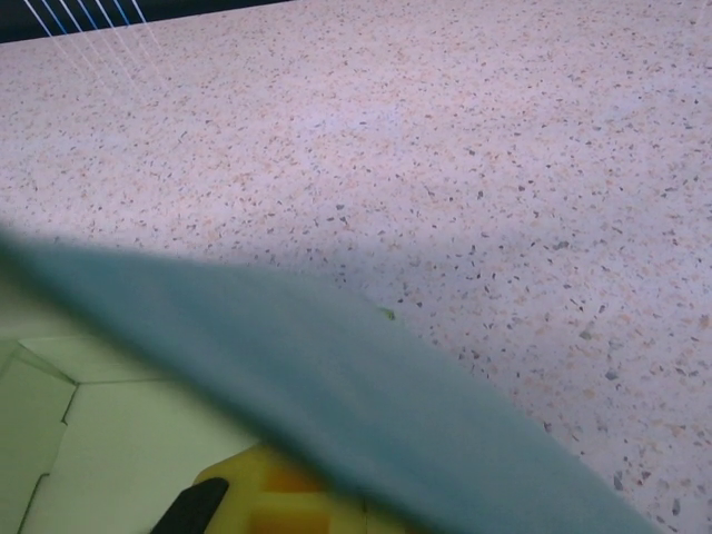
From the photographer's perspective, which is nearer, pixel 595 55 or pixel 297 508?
pixel 297 508

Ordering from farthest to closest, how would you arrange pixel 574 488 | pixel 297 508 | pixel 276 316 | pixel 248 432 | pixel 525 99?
pixel 525 99
pixel 276 316
pixel 248 432
pixel 574 488
pixel 297 508

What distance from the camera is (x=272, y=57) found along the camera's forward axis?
1.096 feet

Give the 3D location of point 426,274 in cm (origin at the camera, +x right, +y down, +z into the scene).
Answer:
(3.1, 0.1, 19.7)

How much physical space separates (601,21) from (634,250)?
192 mm

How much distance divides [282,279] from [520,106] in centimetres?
17.0

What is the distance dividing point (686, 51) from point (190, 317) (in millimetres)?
316

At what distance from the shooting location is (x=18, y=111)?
13.94 inches

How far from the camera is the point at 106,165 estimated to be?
0.29 metres

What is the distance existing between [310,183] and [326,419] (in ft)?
0.44

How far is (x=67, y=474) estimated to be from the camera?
0.18 meters

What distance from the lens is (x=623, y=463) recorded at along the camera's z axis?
0.14 m

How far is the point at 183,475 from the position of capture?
17.1 centimetres

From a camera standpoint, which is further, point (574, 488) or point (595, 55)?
point (595, 55)

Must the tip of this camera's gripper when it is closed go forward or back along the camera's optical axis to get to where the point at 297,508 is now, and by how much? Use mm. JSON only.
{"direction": "back", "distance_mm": 35}

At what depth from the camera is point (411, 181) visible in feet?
0.76

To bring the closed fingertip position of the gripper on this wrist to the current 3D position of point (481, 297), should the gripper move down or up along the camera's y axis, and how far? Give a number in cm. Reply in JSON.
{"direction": "up", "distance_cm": 2.3}

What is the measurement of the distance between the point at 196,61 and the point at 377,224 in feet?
0.79

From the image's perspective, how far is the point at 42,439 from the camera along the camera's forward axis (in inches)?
7.03

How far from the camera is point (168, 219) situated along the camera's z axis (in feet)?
0.81

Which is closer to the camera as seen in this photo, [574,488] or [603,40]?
[574,488]

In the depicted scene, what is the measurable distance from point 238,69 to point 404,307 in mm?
248

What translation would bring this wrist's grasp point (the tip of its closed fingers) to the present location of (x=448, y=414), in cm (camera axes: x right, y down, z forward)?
(3.2, 1.7, 6.5)

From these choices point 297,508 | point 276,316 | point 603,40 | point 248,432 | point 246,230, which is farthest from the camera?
point 603,40

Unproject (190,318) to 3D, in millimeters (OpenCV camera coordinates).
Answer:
(-78, 22, 202)

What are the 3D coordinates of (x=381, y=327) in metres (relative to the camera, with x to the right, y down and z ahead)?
(0.010, 0.024, 0.186)

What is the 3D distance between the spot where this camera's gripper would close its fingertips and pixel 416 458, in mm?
24
